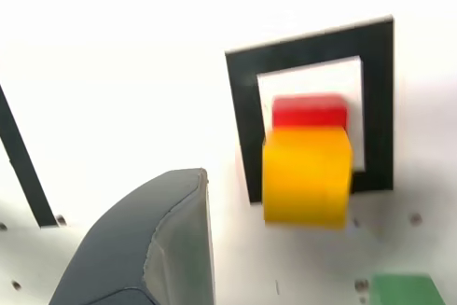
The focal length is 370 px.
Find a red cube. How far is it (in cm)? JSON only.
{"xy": [308, 112], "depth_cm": 19.4}
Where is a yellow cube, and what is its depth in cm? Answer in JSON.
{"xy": [307, 176], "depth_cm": 17.1}
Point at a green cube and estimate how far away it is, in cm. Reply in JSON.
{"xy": [408, 304], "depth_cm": 23.9}
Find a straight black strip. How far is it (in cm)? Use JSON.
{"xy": [7, 135], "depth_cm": 28.8}
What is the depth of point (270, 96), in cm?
23.4
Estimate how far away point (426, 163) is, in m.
0.231
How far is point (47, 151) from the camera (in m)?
0.287
